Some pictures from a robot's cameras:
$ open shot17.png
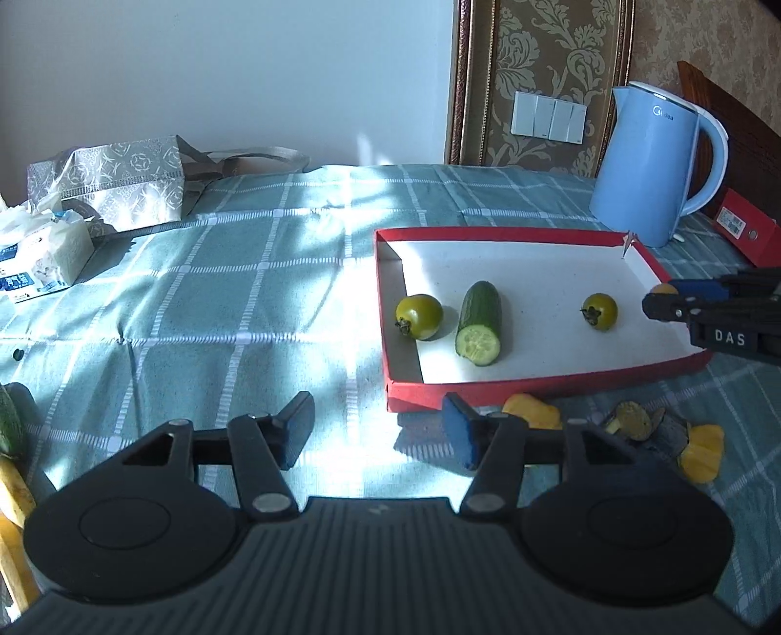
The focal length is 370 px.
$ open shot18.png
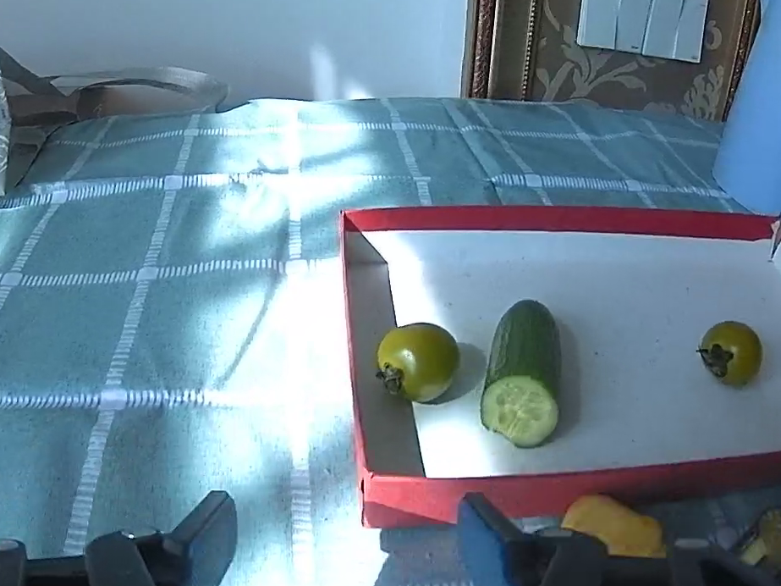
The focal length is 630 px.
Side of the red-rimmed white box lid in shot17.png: right.
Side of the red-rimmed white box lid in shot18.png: right.
